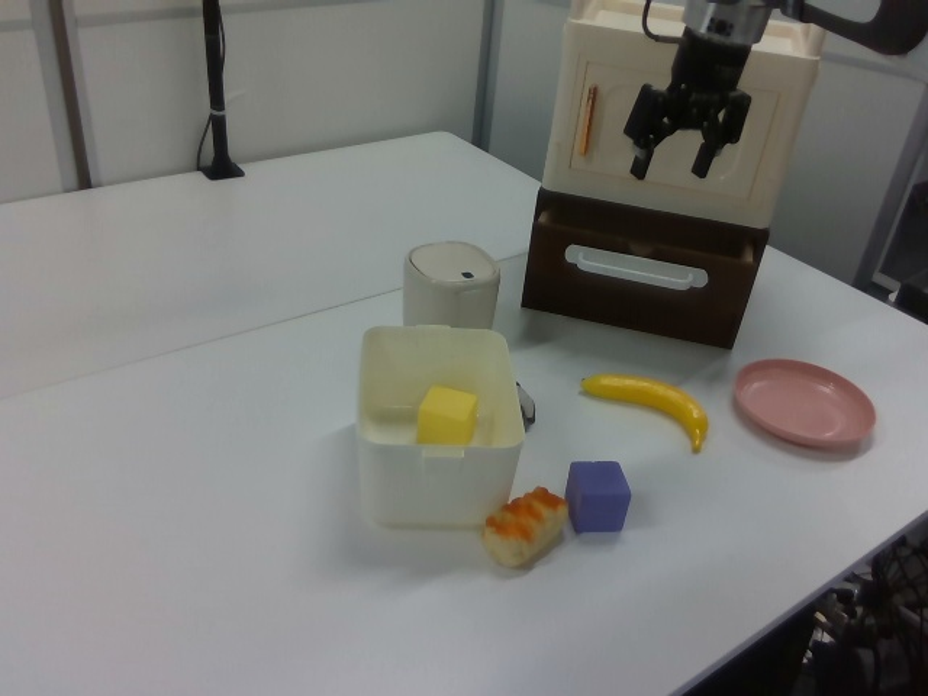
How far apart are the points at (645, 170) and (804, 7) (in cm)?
31.3
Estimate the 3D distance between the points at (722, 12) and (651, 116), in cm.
12.6
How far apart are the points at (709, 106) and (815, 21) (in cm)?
27.7
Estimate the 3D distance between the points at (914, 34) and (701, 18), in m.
0.30
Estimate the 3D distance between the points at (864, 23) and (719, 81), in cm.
27.3
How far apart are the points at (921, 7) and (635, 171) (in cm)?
39.9
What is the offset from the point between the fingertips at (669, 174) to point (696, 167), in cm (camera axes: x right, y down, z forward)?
3.8, -1.2, 1.9
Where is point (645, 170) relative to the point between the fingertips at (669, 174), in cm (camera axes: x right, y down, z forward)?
-3.5, 0.2, -3.4
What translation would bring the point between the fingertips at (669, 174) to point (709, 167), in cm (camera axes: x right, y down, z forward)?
5.0, -1.0, 0.5
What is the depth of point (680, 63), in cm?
95.7
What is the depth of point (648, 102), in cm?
96.3
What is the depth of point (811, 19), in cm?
71.5
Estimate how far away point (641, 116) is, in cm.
97.3
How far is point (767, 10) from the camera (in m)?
0.91
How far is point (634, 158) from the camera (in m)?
1.02
